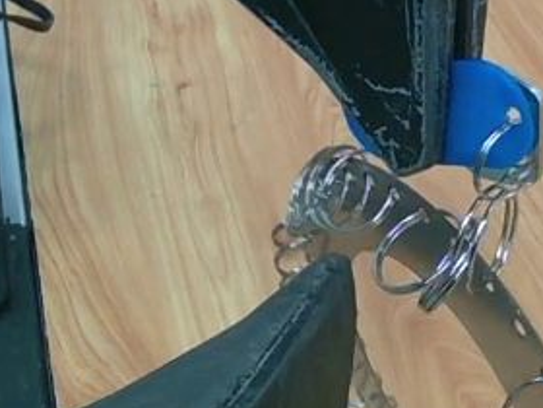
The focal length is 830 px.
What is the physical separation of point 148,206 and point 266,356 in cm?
35.9

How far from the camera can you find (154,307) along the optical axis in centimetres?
41.5

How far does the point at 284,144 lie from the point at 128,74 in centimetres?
10.4

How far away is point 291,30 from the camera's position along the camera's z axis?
0.161m

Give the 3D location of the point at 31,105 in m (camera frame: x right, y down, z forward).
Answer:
(-0.128, -0.055, 0.500)

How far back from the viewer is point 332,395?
12.7 centimetres

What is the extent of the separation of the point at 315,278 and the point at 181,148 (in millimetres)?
352

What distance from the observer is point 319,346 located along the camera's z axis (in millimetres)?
118

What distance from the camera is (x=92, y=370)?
15.59 inches

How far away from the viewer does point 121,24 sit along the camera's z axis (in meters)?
0.544

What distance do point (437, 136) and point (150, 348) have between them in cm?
26.9

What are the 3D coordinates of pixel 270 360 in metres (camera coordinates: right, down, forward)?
(0.000, 0.018, 0.100)

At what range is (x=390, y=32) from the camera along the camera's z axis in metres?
0.148

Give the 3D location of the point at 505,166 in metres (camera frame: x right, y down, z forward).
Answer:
(0.044, -0.007, 0.152)

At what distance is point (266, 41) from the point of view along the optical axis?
534 millimetres

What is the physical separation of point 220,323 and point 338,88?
0.259 metres

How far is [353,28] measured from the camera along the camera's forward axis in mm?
153

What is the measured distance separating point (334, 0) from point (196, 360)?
7.7 cm
